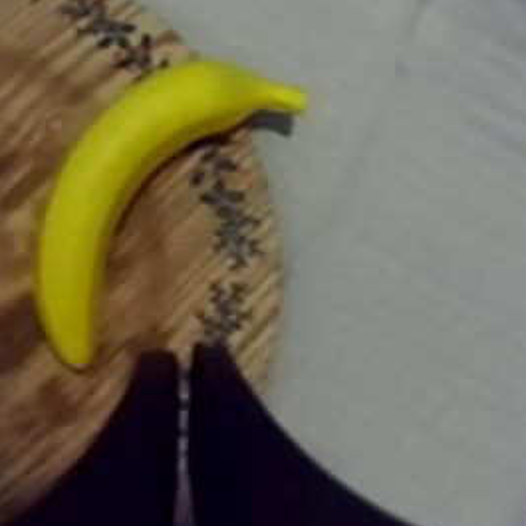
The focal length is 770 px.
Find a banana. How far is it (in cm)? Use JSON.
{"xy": [197, 98], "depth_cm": 33.1}
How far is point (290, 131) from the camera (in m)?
0.368
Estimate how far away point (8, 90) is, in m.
0.370
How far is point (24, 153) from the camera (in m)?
0.364
